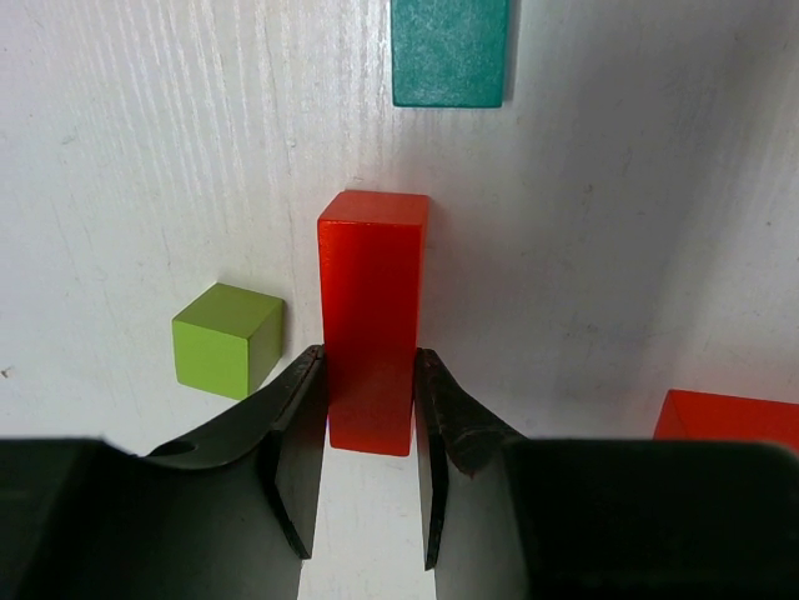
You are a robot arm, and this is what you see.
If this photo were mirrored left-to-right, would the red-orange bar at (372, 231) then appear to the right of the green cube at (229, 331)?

no

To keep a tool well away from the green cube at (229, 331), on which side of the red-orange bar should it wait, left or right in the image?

right

